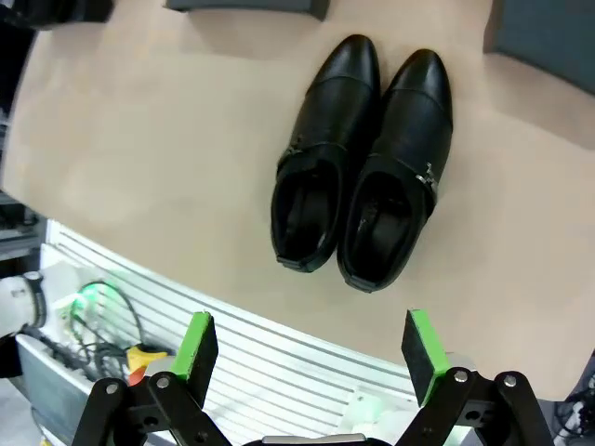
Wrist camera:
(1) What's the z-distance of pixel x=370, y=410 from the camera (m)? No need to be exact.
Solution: Estimated at 0.52 m.
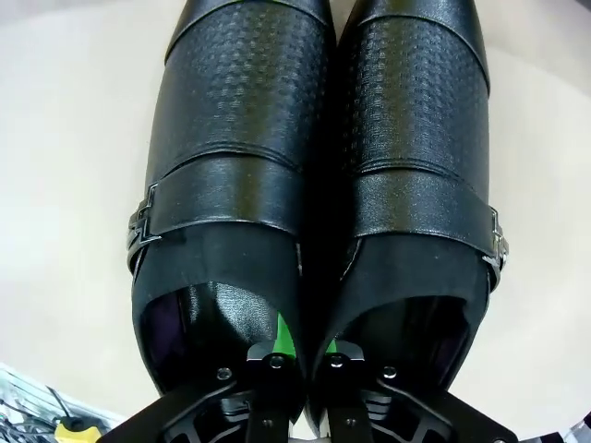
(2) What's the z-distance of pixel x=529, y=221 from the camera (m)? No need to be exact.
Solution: Estimated at 0.18 m.
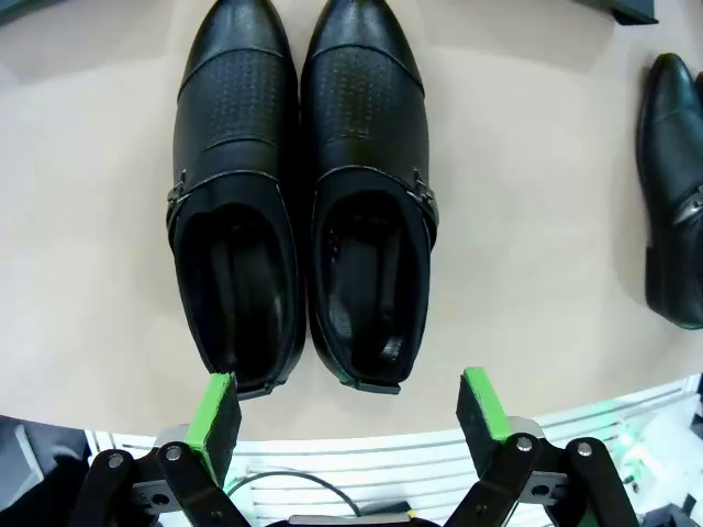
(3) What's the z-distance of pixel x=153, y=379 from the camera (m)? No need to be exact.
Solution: Estimated at 0.29 m.
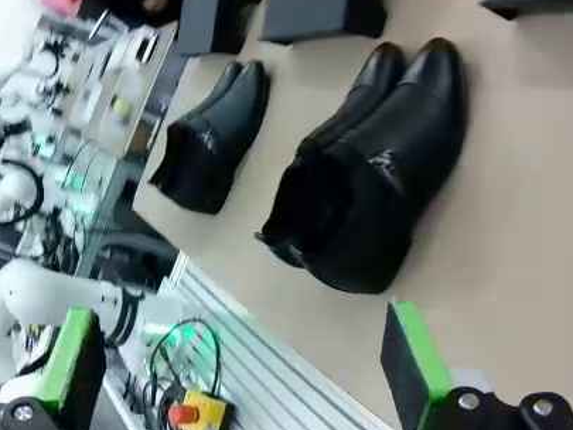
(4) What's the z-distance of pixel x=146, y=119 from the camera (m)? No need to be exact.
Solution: Estimated at 1.90 m.
